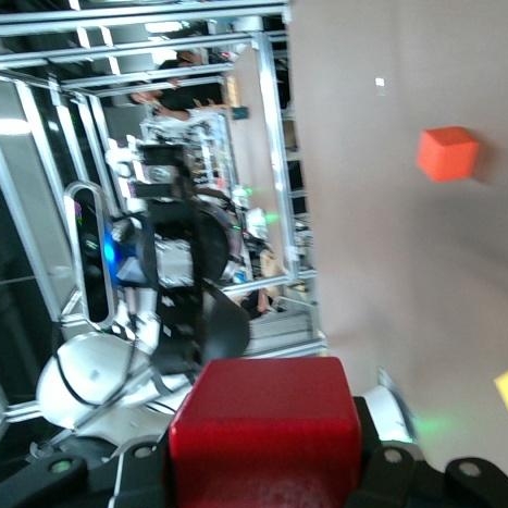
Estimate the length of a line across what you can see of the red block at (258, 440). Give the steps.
Physical size ≈ 5.1 cm
Edges: (170, 440), (360, 440)
Apparent size = 360 - 170 = 190 px
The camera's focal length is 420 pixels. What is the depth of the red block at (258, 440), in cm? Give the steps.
Depth = focal length · physical size / apparent size = 420 · 5.1 / 190 = 11.3 cm
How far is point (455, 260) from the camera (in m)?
0.61
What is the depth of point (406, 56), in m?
0.63
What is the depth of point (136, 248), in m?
0.30
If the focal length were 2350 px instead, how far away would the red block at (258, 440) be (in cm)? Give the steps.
Depth = focal length · physical size / apparent size = 2350 · 5.1 / 190 = 63.1 cm
